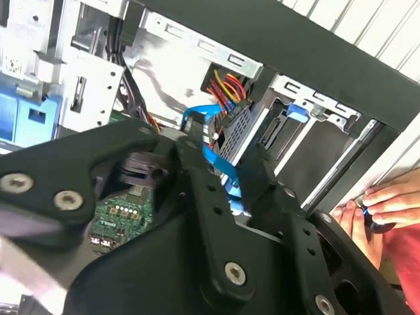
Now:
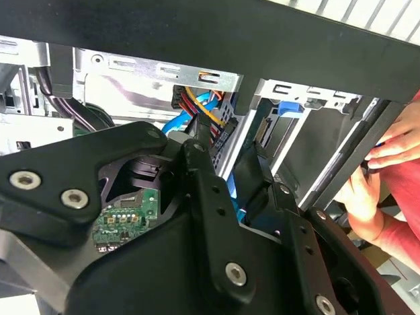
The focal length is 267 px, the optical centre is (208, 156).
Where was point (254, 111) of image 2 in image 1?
[267, 110]
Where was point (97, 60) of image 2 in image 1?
[158, 22]
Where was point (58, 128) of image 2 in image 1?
[111, 73]
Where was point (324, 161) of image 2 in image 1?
[322, 175]
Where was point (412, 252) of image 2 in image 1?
out of view
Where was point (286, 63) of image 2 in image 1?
[298, 63]
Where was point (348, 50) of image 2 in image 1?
[350, 66]
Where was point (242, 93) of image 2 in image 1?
[260, 82]
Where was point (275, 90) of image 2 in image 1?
[286, 87]
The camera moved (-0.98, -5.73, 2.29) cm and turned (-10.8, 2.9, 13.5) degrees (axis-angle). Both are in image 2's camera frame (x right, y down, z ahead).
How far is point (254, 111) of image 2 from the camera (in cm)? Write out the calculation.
Match in image 1: (267, 110)
Lens distortion: small
Corrected for the turn = (267, 110) rotated by (10.8, -2.9, -13.5) degrees = (237, 45)
Shift in y = 45 - 111 = -66 px
Pixels from centre = 45 - 156 = -111 px
Depth = (focal length * move down - pixels from centre * move ahead) / shift = (267 * (-5.73) - (-111) * 2.29) / (-66) = (-1529.91 - (-254.19)) / (-66) = -1275.72 / (-66) = 19.3 cm
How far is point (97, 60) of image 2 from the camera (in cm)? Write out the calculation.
Match in image 1: (158, 22)
Lens distortion: small
Corrected for the turn = (158, 22) rotated by (10.8, -2.9, -13.5) degrees = (96, -30)
Shift in y = -30 - 60 = -90 px
Pixels from centre = -30 - 156 = -186 px
Depth = (focal length * move down - pixels from centre * move ahead) / shift = (267 * (-5.73) - (-186) * 2.29) / (-90) = (-1529.91 - (-425.94)) / (-90) = -1103.97 / (-90) = 12.3 cm
